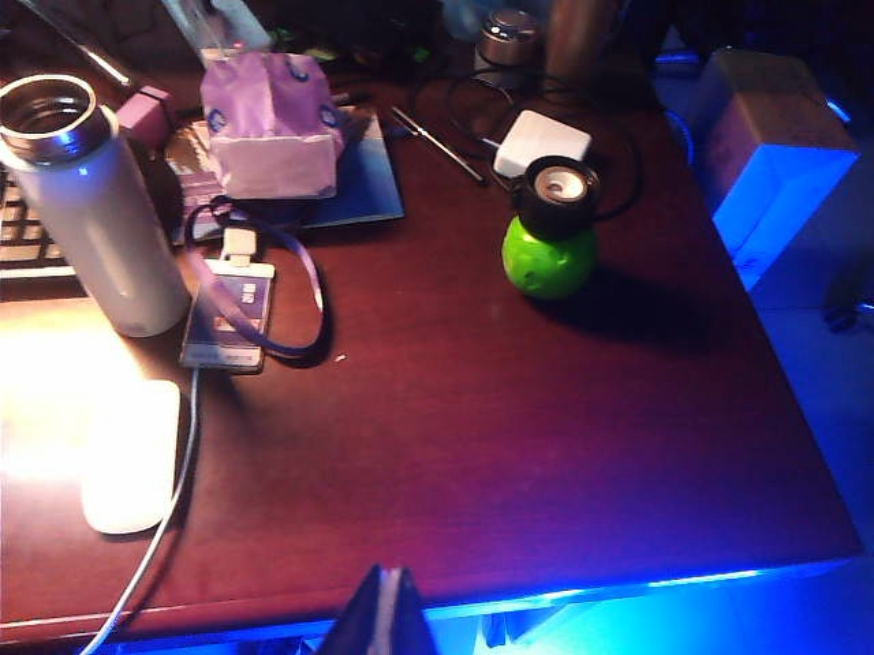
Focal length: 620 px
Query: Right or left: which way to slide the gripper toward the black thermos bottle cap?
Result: right
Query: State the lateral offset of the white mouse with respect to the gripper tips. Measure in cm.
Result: 21.6 cm to the left
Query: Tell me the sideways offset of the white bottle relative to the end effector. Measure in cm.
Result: 21.1 cm to the left
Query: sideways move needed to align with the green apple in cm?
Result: 8.7 cm to the right
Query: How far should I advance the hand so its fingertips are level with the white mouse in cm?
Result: 27.4 cm
